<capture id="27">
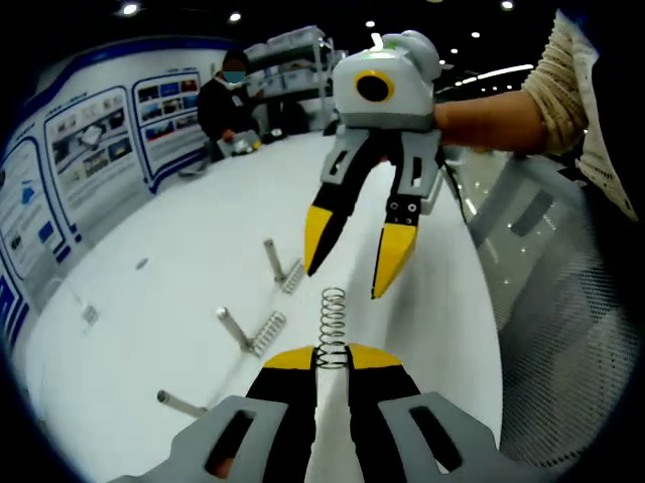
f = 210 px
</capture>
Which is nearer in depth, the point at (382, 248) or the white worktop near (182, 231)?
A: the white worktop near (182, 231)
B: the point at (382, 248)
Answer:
B
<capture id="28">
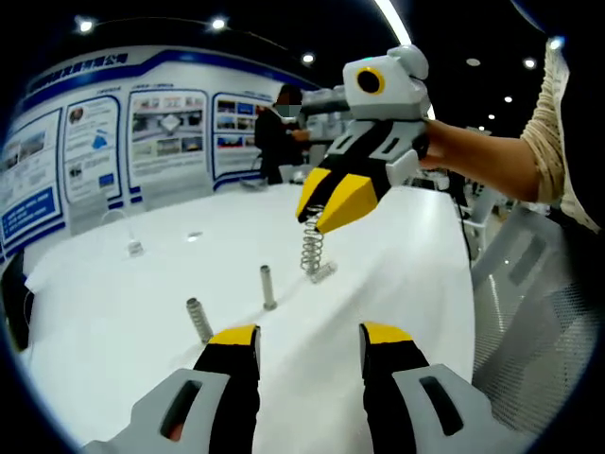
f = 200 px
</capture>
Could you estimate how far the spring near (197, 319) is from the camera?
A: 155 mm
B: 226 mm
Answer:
A
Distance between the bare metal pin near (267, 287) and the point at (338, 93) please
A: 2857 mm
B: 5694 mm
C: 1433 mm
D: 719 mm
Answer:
A
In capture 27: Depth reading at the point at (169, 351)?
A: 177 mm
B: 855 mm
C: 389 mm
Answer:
A
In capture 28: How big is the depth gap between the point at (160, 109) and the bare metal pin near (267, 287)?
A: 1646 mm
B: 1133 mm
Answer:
B
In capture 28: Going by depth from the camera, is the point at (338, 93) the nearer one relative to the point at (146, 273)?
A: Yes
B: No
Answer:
B
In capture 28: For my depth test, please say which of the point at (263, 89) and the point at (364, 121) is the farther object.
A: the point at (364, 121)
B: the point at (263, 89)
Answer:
B
